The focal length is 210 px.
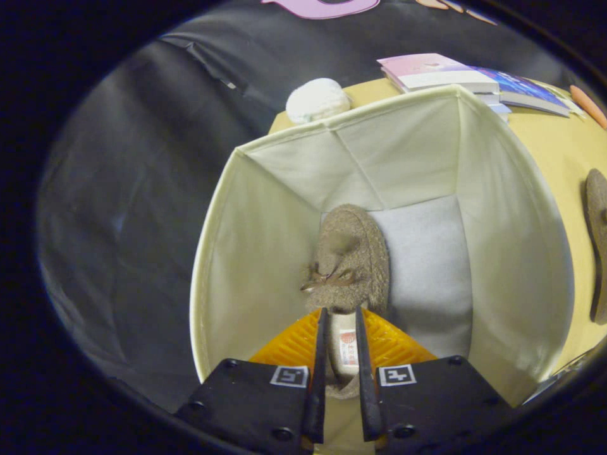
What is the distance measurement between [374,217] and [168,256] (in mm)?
417

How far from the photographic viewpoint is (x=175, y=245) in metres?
0.395

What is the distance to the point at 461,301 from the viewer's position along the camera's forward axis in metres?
0.157

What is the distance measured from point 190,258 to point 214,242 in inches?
13.97

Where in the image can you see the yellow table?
(561,158)

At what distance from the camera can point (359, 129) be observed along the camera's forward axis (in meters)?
0.125

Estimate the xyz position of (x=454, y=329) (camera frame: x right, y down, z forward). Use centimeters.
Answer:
(15.4, 12.6, 15.0)

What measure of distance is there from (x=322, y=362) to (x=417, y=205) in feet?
0.704

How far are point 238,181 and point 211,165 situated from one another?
0.407 meters

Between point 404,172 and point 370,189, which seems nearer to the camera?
point 404,172

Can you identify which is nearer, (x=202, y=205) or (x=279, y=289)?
(x=279, y=289)

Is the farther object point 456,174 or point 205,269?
point 456,174

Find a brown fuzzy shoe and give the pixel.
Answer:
[348,259]

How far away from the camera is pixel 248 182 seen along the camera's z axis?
0.552ft

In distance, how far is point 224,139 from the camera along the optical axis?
52.4cm

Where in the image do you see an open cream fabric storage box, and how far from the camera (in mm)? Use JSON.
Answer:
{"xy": [263, 214], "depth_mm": 179}

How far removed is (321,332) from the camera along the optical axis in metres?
0.105

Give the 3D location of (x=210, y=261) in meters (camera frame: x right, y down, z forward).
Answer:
(-0.064, 0.025, 0.128)

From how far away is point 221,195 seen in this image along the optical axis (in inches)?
5.67

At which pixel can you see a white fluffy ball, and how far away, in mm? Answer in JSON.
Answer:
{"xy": [318, 100], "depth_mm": 320}

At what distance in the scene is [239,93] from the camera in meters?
0.542
